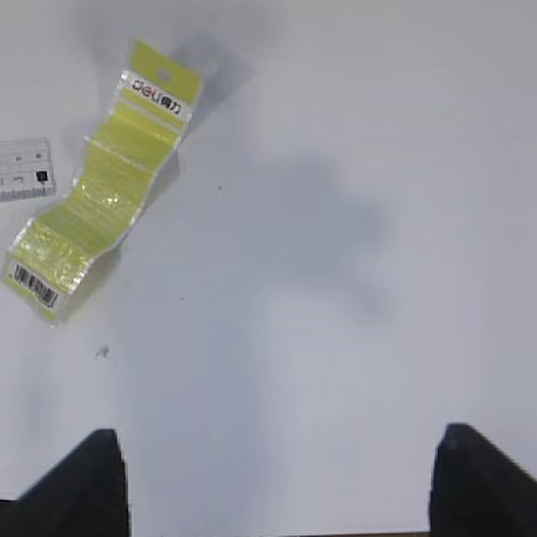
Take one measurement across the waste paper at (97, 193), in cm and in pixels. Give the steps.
Actual size ≈ 13.9 cm
Edge pixels: (31, 301), (179, 62)
Apparent size = sqrt((179 - 31)^2 + (301 - 62)^2) = 281 px
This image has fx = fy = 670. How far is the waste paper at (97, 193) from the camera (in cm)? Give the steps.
Depth = focal length * actual size / apparent size = 670 * 13.9 / 281 = 33.1 cm
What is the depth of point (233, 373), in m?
0.34
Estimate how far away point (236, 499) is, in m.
0.35
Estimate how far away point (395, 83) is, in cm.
34.0
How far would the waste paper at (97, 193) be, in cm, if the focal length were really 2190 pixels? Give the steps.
Depth = focal length * actual size / apparent size = 2190 * 13.9 / 281 = 108.3 cm
